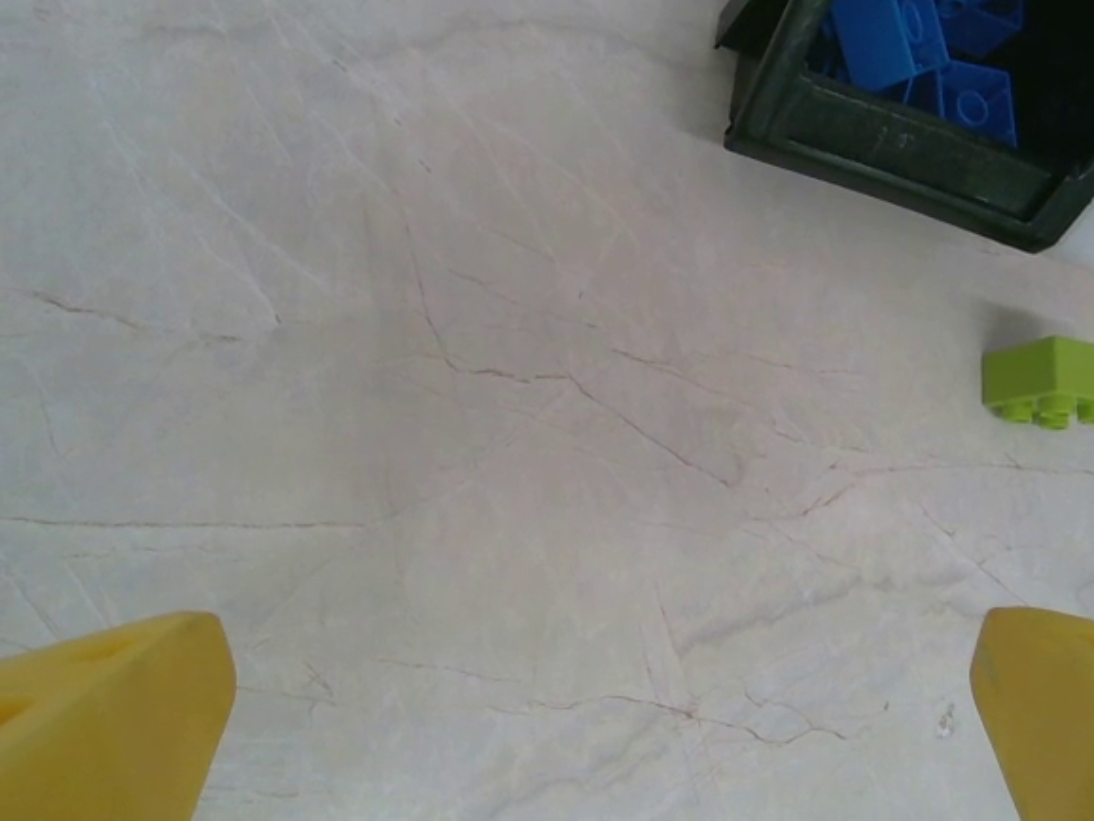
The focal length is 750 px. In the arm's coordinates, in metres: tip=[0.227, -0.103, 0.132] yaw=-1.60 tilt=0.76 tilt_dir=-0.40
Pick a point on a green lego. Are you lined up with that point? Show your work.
Green lego: at (1053, 377)
Where the gripper would land, going straight down: (458, 597)
Error right in the picture ≈ 0.180 m
Error up in the picture ≈ 0.065 m
Picture right, in the arm's axes = (cos(yaw), sin(yaw)) = (cos(-1.60), sin(-1.60)) = (-0.029, -1.000)
Picture up, in the arm's axes = (-sin(yaw), cos(yaw)) = (1.000, -0.029)
Move = error right · picture right + error up · picture up = 0.180 · (-0.029, -1.000) + 0.065 · (1.000, -0.029) = (0.060, -0.182) m
Target = tip + move = (0.227, -0.103) + (0.060, -0.182) = (0.287, -0.285) m
Length of the move = √(0.060² + (-0.182)²) = 0.192 m
Lined up (within 0.02 m)? 0.192 ≥ 0.02, so no
